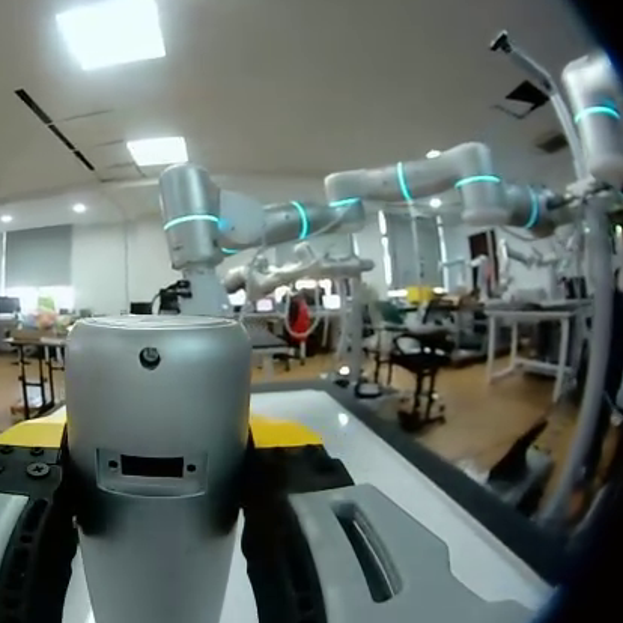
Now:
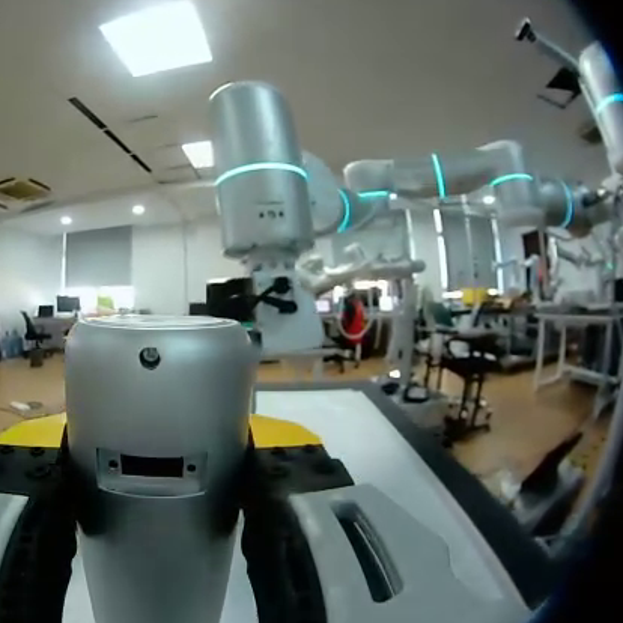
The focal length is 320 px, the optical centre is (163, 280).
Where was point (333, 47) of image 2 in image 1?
[290, 49]
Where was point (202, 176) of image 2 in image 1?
[146, 175]
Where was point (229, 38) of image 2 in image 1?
[186, 33]
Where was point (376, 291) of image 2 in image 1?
[320, 290]
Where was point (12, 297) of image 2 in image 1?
out of view
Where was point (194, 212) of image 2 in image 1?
[136, 211]
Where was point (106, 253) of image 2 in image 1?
[45, 252]
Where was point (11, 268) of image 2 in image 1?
out of view
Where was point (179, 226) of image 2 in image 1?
[120, 225]
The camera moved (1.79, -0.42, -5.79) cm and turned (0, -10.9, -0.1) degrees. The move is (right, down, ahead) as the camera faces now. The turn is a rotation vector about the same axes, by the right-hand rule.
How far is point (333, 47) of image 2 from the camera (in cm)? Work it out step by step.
In image 1: (290, 49)
Lens distortion: too large to triangulate
Depth by eye ≈ 154.2 cm
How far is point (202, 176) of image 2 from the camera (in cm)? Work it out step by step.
In image 1: (146, 175)
Lens distortion: small
Corrected for the turn = (146, 175) rotated by (0, 10.9, 0.1) degrees = (207, 174)
Shift in x = 207 − 202 = 5 px, too small to triangulate
Depth by eye ≈ 405.7 cm
